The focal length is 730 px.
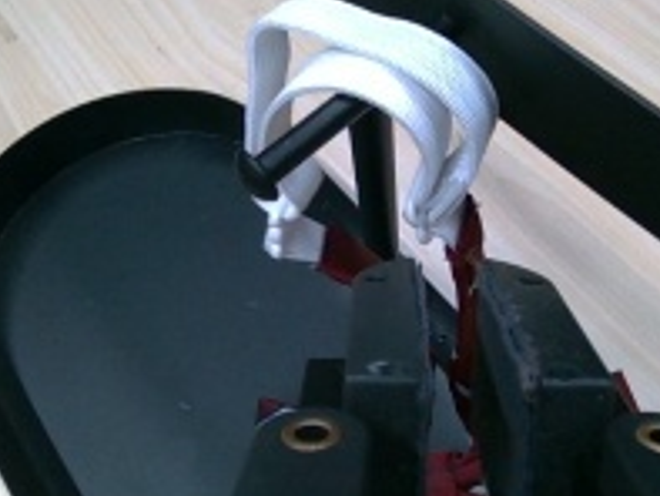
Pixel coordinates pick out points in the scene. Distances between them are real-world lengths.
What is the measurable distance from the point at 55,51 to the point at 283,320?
7.94 inches

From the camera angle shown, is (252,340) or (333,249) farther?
(252,340)

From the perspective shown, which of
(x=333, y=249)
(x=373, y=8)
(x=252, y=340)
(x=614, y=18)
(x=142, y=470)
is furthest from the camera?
(x=614, y=18)

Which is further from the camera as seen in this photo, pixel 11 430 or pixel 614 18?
pixel 614 18

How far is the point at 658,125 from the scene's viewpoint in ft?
0.305

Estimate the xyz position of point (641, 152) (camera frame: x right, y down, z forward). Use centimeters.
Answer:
(4.3, -1.3, 9.9)

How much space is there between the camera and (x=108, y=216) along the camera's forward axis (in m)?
0.326

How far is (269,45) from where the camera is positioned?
110mm

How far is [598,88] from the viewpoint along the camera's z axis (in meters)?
0.098

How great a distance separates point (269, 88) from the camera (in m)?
0.125

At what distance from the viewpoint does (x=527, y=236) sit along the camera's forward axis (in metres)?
0.304

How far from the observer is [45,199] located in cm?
33.2

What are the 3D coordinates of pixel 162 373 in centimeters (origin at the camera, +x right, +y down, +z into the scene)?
(-6.5, 4.9, 28.6)

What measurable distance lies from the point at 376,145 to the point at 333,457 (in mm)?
132

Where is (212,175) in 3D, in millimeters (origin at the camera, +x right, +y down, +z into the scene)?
(-52, -32, 331)

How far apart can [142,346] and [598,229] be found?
0.194 metres

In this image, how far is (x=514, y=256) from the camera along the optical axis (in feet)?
0.988

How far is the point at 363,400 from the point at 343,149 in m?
0.269

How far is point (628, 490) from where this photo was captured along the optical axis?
0.061 m

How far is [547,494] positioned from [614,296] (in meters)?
0.233

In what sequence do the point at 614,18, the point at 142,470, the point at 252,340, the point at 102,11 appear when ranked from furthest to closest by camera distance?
the point at 102,11, the point at 614,18, the point at 252,340, the point at 142,470

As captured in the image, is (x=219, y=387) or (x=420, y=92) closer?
(x=420, y=92)

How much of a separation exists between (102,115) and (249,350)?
0.411ft
